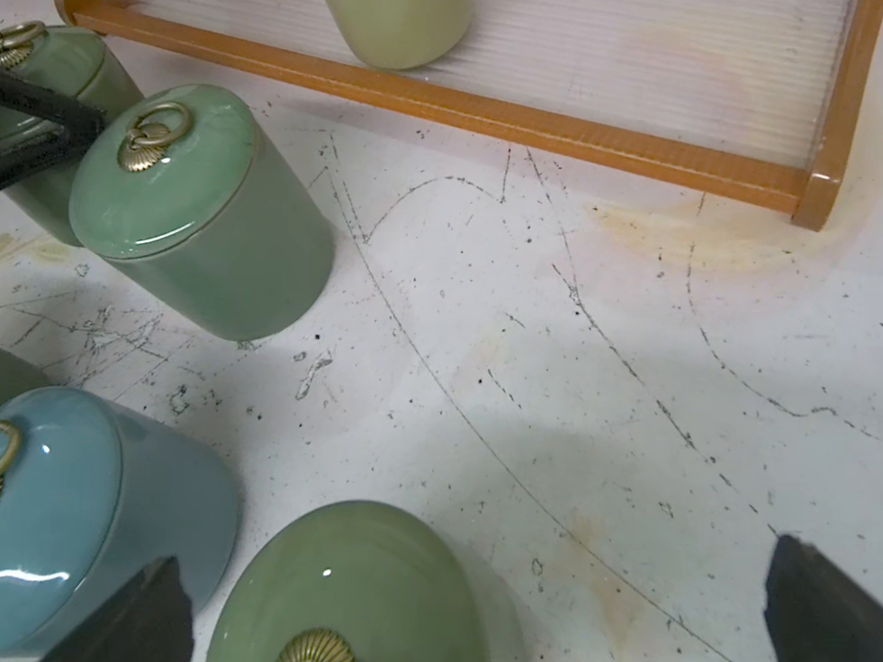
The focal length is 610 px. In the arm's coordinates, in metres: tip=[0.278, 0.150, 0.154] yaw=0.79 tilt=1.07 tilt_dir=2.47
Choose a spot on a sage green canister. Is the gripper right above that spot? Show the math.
Sage green canister: at (365, 655)
Where the gripper would land: (556, 640)
Error right in the picture ≈ -0.037 m
Error up in the picture ≈ -0.007 m
Picture right, in the arm's axes = (cos(yaw), sin(yaw)) = (cos(0.79), sin(0.79)) = (0.704, 0.710)
Picture up, in the arm's axes = (-sin(yaw), cos(yaw)) = (-0.710, 0.704)
Move = error right × picture right + error up × picture up = -0.037 × (0.704, 0.710) + (-0.007) × (-0.710, 0.704) = (-0.021, -0.031) m
New position = tip + move = (0.278, 0.150) + (-0.021, -0.031) = (0.257, 0.119) m
Length of the move = √((-0.021)² + (-0.031)²) = 0.037 m
Lined up (within 0.02 m)? 0.037 ≥ 0.02, so no
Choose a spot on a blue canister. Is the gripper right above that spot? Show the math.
Blue canister: at (71, 490)
Where the gripper would land: (556, 640)
Error right in the picture ≈ -0.136 m
Error up in the picture ≈ 0.032 m
Picture right, in the arm's axes = (cos(yaw), sin(yaw)) = (cos(0.79), sin(0.79)) = (0.704, 0.710)
Picture up, in the arm's axes = (-sin(yaw), cos(yaw)) = (-0.710, 0.704)
Move = error right × picture right + error up × picture up = -0.136 × (0.704, 0.710) + 0.032 × (-0.710, 0.704) = (-0.118, -0.074) m
New position = tip + move = (0.278, 0.150) + (-0.118, -0.074) = (0.160, 0.076) m
Length of the move = √((-0.118)² + (-0.074)²) = 0.139 m
Lined up (within 0.02 m)? 0.139 ≥ 0.02, so no
